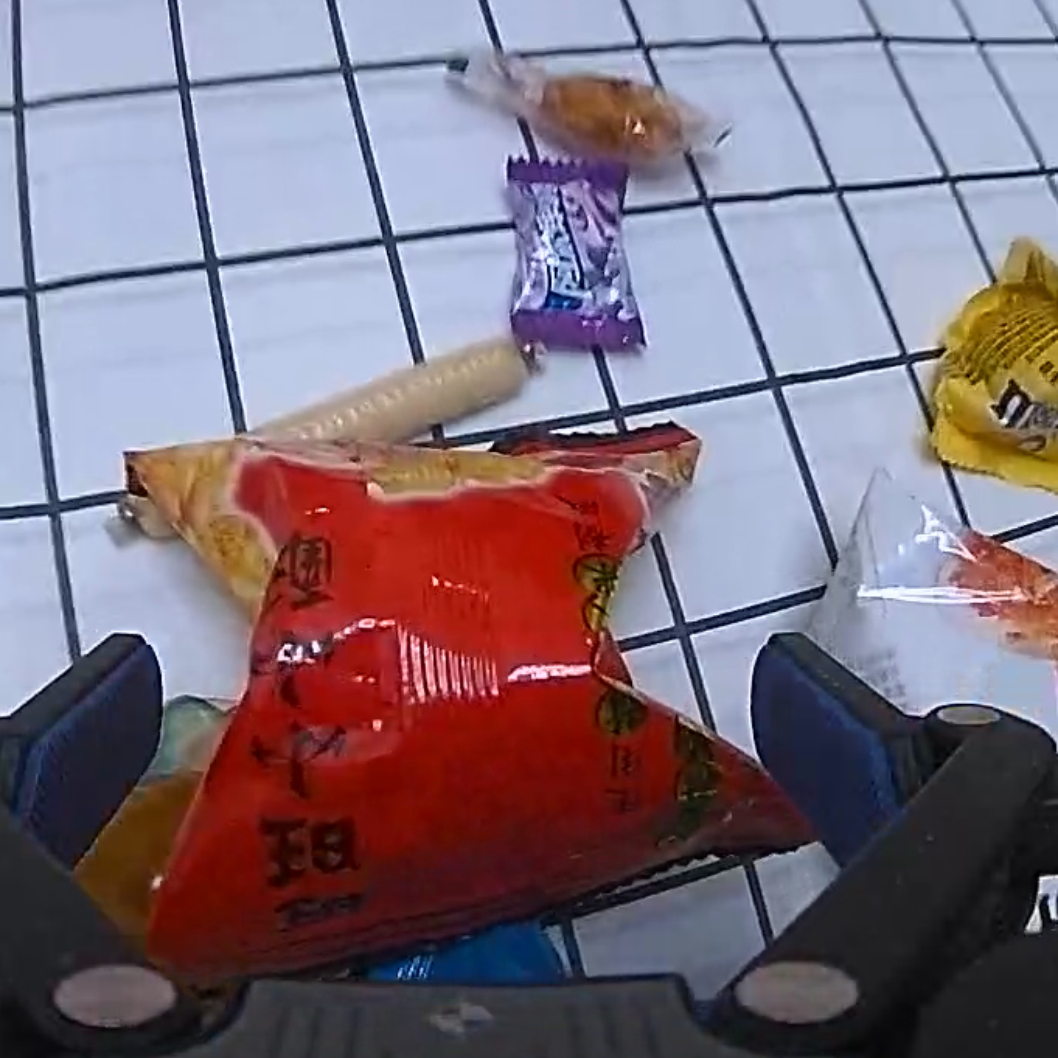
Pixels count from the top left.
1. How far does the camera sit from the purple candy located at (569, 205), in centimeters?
About 24.6 cm
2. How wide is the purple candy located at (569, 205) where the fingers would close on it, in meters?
About 0.023 m
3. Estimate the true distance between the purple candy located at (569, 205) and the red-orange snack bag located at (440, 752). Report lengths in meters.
About 0.137 m
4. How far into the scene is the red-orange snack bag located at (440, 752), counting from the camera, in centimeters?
About 14.0 cm
